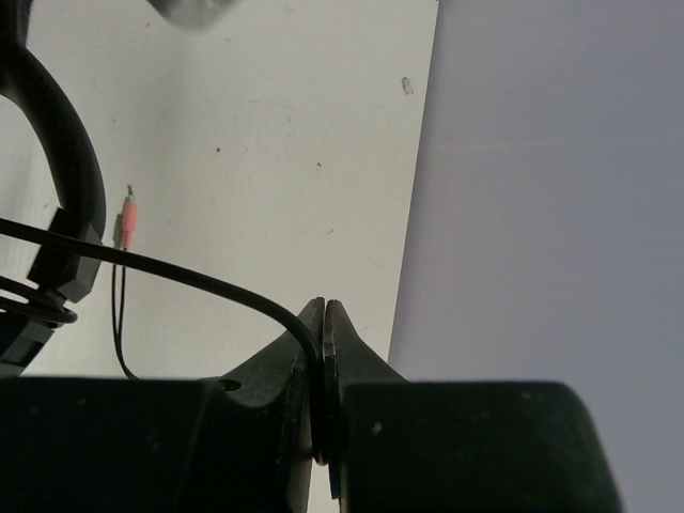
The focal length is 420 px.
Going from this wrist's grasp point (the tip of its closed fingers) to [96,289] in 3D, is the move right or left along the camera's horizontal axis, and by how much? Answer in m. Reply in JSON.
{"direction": "left", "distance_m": 0.221}

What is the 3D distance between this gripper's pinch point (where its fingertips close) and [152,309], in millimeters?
332

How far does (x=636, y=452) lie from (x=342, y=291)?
403 millimetres

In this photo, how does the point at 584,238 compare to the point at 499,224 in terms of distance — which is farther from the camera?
the point at 499,224

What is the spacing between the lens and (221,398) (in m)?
0.04

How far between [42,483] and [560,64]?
668 millimetres

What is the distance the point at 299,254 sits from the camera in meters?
0.55

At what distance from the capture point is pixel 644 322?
47.2cm

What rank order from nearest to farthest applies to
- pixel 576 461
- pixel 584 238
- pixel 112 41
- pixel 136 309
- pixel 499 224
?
1. pixel 576 461
2. pixel 112 41
3. pixel 136 309
4. pixel 584 238
5. pixel 499 224

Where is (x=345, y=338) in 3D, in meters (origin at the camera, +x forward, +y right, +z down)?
(0.105, 0.001, 0.019)

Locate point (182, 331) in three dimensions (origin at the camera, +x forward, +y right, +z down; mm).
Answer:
(448, -172, 74)

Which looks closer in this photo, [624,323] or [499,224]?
[624,323]

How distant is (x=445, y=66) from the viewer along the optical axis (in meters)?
0.67

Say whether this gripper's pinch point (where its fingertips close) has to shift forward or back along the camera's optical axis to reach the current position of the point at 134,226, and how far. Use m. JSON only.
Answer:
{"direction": "forward", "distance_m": 0.250}

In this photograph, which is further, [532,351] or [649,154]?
[532,351]

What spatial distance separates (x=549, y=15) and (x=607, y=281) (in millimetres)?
366

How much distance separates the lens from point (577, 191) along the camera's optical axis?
0.53 metres

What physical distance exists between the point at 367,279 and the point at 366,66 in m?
0.31

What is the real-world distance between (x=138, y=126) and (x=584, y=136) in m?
0.52

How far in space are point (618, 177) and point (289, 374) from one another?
0.55 metres

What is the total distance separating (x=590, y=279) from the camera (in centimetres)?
51.3

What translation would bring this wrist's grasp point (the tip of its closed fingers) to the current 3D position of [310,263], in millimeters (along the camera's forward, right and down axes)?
(412, -36, -16)

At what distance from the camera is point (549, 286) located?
0.55 m

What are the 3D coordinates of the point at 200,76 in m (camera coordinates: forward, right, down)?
(0.424, -0.145, -0.190)

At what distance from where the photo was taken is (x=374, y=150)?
61.7 cm

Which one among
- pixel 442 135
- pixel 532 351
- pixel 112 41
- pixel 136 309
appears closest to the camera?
pixel 112 41

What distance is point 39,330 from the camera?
0.14m
